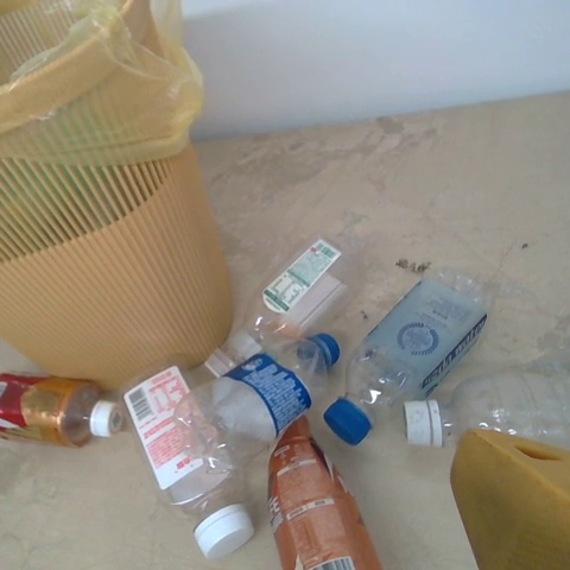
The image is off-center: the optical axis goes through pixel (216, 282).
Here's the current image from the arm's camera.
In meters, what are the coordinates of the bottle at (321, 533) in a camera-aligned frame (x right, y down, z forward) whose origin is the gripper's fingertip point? (0.062, 0.117, 0.185)
